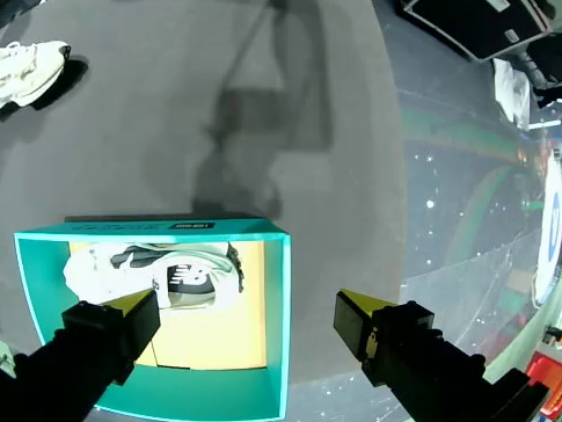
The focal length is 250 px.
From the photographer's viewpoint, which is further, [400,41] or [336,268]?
[400,41]

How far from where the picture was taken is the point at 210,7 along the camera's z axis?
0.338 metres

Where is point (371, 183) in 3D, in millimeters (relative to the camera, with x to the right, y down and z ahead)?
(166, -49, 427)

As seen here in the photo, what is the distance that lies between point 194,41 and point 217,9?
0.296 ft

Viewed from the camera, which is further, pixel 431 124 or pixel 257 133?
pixel 431 124

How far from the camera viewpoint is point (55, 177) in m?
0.304

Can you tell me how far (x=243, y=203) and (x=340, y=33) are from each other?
1.298 feet

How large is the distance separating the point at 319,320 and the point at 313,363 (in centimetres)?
10.7

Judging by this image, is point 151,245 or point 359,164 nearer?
point 151,245

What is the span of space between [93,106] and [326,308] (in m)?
0.567

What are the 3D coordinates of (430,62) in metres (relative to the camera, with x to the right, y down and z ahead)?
(1.147, -1.083, 1.324)

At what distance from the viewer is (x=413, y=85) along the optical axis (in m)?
1.288

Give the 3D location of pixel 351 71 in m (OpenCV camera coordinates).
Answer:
(0.142, -0.266, 0.405)

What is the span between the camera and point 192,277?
1.052 ft

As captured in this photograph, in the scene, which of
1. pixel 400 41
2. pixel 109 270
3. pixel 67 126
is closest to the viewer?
pixel 109 270

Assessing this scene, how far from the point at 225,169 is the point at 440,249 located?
1.594 m

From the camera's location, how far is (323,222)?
1.349 ft

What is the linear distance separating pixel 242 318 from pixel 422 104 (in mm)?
1614

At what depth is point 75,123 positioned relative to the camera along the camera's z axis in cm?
30.6

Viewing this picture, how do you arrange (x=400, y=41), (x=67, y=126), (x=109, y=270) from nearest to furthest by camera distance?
(x=109, y=270) → (x=67, y=126) → (x=400, y=41)

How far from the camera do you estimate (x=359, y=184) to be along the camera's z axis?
42.2 cm

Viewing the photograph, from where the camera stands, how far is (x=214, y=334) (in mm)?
378

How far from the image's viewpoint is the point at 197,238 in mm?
235
